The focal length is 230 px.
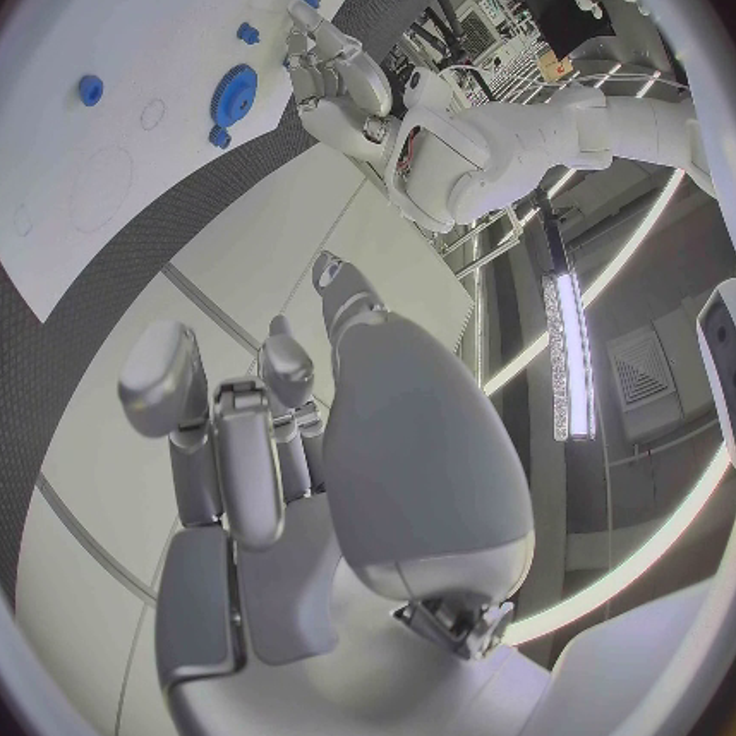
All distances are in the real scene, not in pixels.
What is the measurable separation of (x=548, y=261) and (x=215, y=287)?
10.519 feet

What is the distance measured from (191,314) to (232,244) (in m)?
0.299

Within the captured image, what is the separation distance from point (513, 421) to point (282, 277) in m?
2.363

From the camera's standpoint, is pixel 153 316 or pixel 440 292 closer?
pixel 153 316

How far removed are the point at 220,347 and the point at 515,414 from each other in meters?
2.560

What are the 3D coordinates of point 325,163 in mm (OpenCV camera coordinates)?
(-215, -853, 1017)

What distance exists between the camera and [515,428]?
2101 millimetres

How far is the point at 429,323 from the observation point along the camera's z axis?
1406 millimetres

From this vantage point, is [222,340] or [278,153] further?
[222,340]

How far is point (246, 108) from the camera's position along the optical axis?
0.167 m

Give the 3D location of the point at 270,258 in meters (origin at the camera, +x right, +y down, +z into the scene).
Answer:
(-0.442, -0.398, 0.950)

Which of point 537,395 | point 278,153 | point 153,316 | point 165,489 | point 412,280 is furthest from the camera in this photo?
point 537,395

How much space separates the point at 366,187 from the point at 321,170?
262mm

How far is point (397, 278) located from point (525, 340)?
1880 mm

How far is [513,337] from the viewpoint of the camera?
242.4cm

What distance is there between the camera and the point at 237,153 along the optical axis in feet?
0.823

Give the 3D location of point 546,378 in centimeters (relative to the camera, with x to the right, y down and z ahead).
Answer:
(177.8, 10.1, 194.4)

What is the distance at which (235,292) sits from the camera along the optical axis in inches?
34.15

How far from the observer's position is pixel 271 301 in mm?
976

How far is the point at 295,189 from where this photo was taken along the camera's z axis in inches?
38.15

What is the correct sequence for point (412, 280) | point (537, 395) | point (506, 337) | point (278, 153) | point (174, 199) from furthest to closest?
1. point (506, 337)
2. point (537, 395)
3. point (412, 280)
4. point (278, 153)
5. point (174, 199)

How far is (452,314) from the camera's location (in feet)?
4.818

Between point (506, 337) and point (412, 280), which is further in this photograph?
point (506, 337)
